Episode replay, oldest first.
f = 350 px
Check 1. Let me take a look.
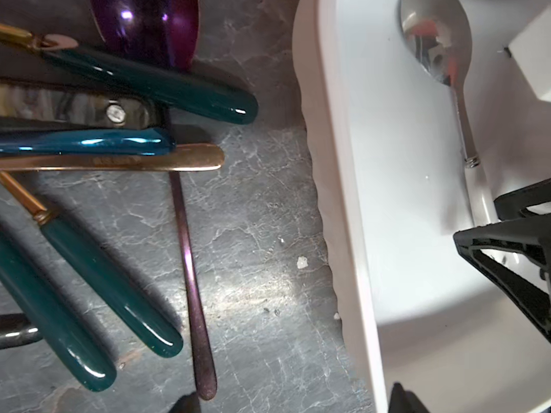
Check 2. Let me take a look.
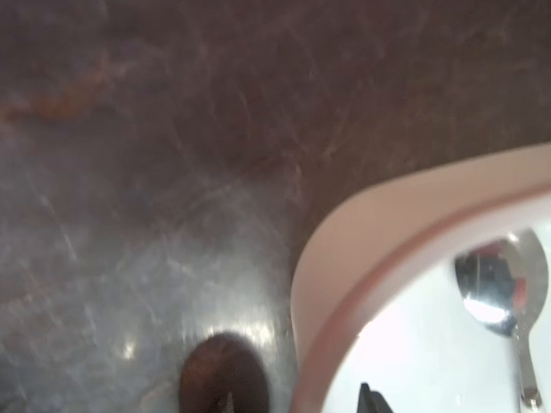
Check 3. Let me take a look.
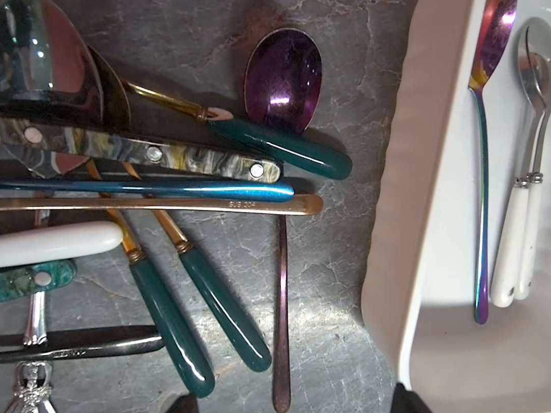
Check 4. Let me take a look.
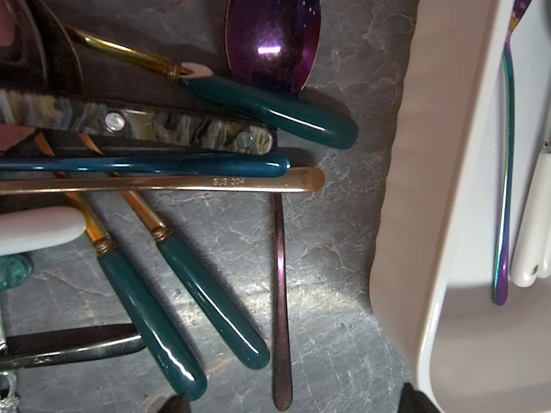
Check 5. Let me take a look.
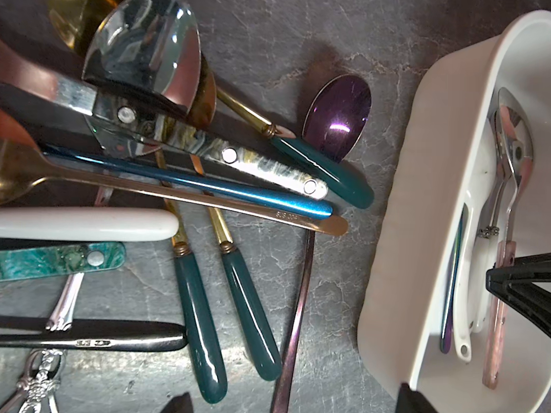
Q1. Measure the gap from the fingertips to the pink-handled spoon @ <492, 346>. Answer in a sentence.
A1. The fingertips are 10.1 inches from the pink-handled spoon @ <492, 346>.

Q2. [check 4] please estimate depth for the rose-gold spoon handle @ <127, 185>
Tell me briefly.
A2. About 5.3 inches.

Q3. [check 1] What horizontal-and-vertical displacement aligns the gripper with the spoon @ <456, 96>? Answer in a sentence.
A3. Slide 3.5 inches right and 2.2 inches up.

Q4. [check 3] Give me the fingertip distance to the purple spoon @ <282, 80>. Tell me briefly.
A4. 5.0 inches from the fingertips.

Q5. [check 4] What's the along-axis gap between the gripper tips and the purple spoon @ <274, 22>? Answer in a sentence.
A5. I'd say 3.2 inches.

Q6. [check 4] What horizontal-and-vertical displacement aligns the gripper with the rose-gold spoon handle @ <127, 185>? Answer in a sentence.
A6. Adjust 2.6 inches left and 1.4 inches up.

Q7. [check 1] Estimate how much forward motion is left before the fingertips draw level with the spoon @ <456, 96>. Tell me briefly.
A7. Approximately 5.5 inches.

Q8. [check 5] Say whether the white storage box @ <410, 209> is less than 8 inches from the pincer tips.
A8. yes

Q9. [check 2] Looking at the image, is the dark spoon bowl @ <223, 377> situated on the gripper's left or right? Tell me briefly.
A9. Left, no doubt.

